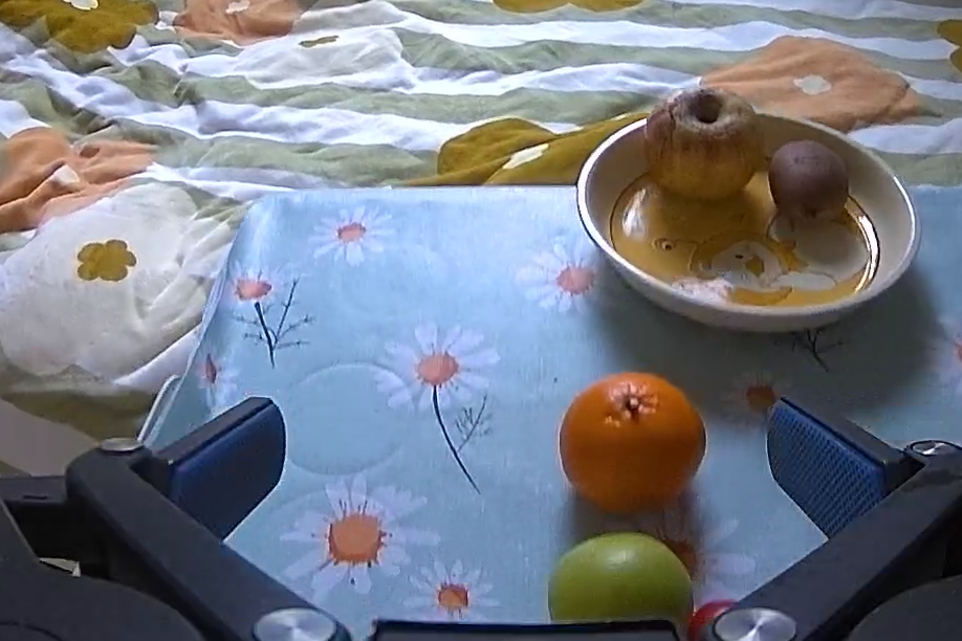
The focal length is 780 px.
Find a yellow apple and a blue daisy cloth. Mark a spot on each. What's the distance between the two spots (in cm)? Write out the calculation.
Yellow apple: at (701, 144), depth: about 43.5 cm
Blue daisy cloth: at (381, 340), depth: about 40.5 cm
Gap in the image plane: about 20.6 cm
Depth gap = 43.5 - 40.5 = 3.0 cm
Distance = sqrt(gap in the image plane^2 + depth gap^2) = sqrt(20.6^2 + 3.0^2) = 20.8 cm
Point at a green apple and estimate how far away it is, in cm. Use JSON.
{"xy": [619, 578], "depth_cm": 24.7}
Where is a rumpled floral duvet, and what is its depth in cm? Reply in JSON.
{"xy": [329, 68], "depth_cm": 107.6}
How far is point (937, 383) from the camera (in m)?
0.355
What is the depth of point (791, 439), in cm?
12.9
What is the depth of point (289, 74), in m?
1.076
